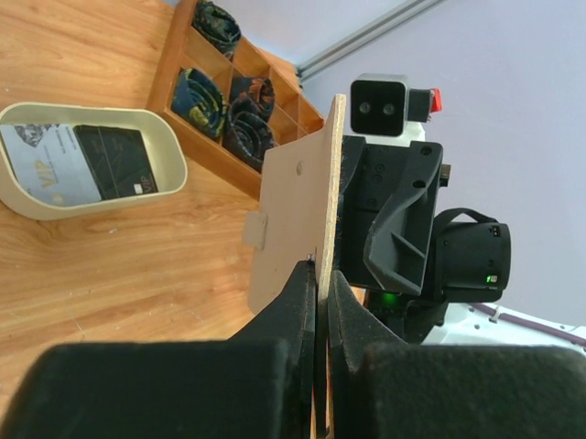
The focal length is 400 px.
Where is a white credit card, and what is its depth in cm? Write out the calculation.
Location: (53, 176)
Endpoints: (34, 125), (65, 206)
Apparent span = √((65 - 34)² + (206 - 125)²) = 87 px
Physical span ≈ 8.3 cm
Distance from the camera = focal length · physical span / apparent span = 400 · 8.3 / 87 = 38.2 cm
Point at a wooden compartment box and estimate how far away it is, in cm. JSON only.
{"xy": [296, 121], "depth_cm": 75.9}
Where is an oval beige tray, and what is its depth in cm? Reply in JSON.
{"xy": [24, 112], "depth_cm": 35.6}
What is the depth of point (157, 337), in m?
0.43
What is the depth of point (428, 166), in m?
0.25
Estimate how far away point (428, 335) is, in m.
0.36
